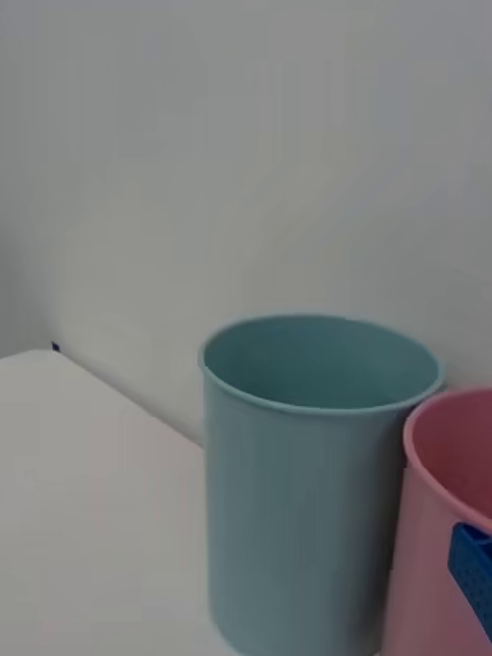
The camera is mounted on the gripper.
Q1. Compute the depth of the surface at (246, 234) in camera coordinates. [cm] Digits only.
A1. 59.8

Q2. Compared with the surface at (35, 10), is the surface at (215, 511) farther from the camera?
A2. No

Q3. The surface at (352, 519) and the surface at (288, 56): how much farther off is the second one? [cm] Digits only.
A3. 12.6

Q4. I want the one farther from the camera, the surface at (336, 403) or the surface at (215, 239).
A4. surface at (215, 239)

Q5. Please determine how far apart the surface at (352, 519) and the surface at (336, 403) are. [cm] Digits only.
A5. 13.3

